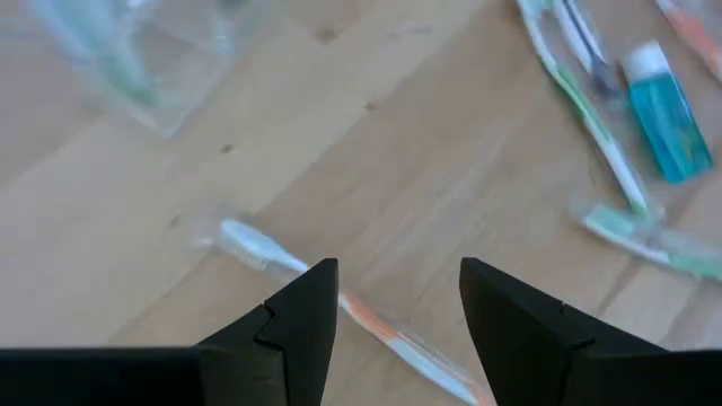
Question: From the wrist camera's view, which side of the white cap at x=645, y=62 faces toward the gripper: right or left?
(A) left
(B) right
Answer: (A) left

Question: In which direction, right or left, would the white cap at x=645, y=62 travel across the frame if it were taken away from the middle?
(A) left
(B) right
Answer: (B) right

